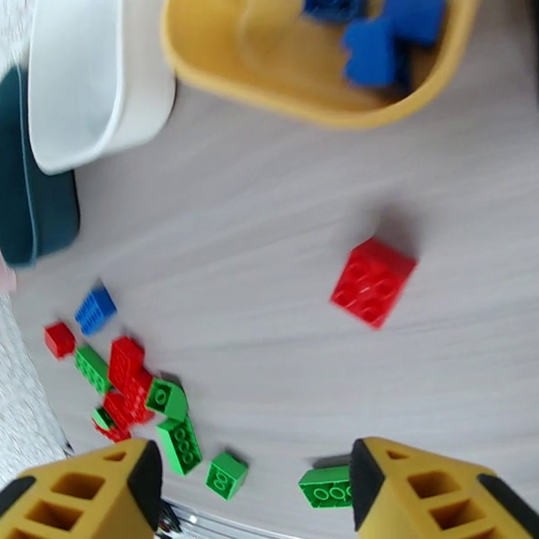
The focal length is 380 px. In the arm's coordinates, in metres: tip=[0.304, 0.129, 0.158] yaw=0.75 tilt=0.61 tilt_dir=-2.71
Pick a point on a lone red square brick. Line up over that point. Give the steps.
Lone red square brick: pixel (372, 281)
Spot straight below the gripper: (407, 295)
Offset right in the image ≈ -0.011 m
Offset up in the image ≈ 0.017 m
Image right, in the arm's axes = (cos(yaw), sin(yaw)) = (cos(0.75), sin(0.75)) = (0.732, 0.682)
Image up, in the arm's axes = (-sin(yaw), cos(yaw)) = (-0.682, 0.732)
Move = offset right * image right + offset up * image up = -0.011 * (0.732, 0.682) + 0.017 * (-0.682, 0.732) = (-0.020, 0.005) m
Target = tip + move = (0.304, 0.129) + (-0.020, 0.005) = (0.284, 0.134) m
Distance to move = sqrt((-0.020)^2 + 0.005^2) = 0.021 m
Lined up before moving (within 0.02 m)? 0.021 >= 0.02, so no
